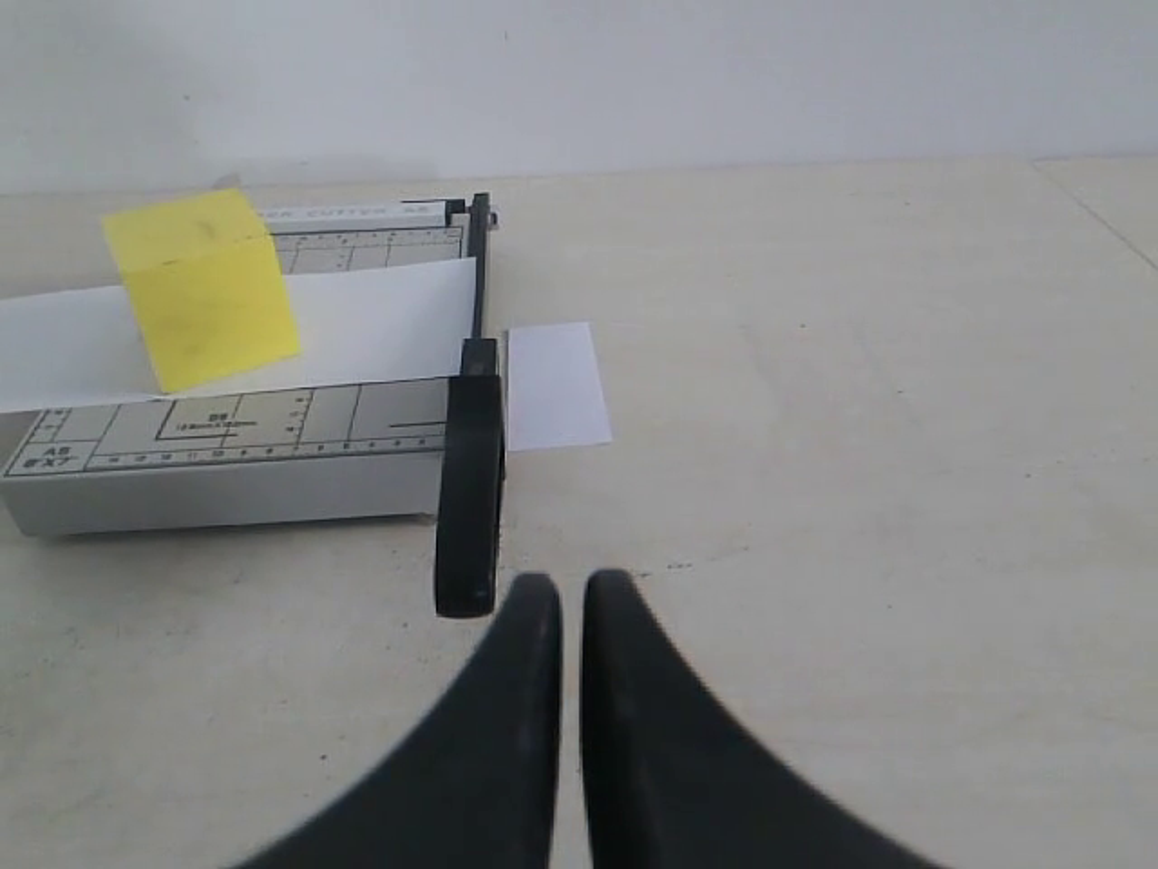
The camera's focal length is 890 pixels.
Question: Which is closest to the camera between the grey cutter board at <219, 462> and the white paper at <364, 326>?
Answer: the grey cutter board

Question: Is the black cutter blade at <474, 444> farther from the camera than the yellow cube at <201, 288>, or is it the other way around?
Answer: the yellow cube

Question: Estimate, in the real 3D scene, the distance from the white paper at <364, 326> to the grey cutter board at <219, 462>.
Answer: around 10.3 cm

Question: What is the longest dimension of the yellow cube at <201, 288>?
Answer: around 8.2 cm

